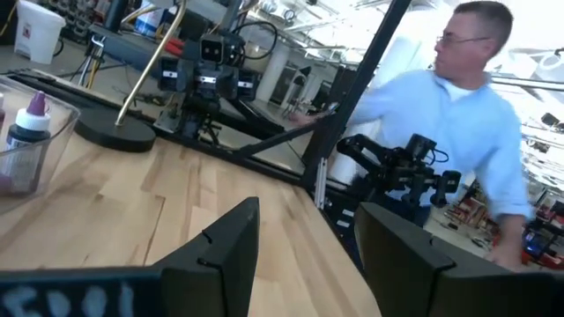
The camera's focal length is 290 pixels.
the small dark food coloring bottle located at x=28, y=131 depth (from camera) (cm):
30.2
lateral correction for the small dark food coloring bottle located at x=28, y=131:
left
